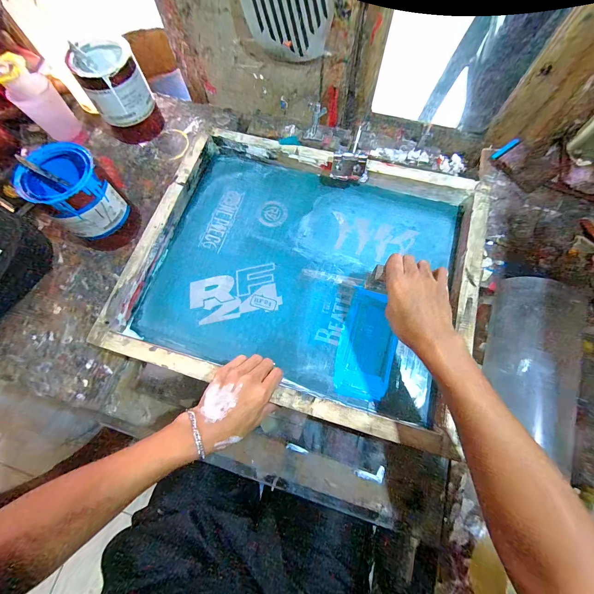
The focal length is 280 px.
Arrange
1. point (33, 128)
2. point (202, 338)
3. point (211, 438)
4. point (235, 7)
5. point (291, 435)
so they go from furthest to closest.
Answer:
point (33, 128) → point (235, 7) → point (202, 338) → point (291, 435) → point (211, 438)

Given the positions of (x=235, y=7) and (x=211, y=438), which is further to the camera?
(x=235, y=7)

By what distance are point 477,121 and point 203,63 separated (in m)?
0.648

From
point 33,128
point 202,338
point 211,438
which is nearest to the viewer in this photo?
point 211,438

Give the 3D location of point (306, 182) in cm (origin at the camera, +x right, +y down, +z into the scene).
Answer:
(1.8, -22.2, 55.3)

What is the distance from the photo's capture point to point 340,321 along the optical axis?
465 millimetres

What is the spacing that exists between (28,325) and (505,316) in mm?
760

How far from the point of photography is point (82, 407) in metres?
0.437

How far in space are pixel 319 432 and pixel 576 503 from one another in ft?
0.897

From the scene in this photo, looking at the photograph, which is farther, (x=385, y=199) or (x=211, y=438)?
(x=385, y=199)

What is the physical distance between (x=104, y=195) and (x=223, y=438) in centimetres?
40.8

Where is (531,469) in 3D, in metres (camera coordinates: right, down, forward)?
(0.205, 0.151, 0.250)

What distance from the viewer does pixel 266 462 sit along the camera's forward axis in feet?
1.338

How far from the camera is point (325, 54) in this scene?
1.792 ft

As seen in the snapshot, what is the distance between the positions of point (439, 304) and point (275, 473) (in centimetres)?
32.0

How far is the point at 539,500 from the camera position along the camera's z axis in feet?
0.773

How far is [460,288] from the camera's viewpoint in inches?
17.57

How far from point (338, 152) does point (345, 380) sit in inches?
15.51

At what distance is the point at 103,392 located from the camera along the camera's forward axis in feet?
1.452

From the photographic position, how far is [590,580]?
0.661 ft

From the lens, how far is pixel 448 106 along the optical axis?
3.952 feet

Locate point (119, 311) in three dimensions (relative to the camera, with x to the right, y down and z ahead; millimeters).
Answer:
(-279, 22, 447)

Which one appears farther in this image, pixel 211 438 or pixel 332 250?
pixel 332 250
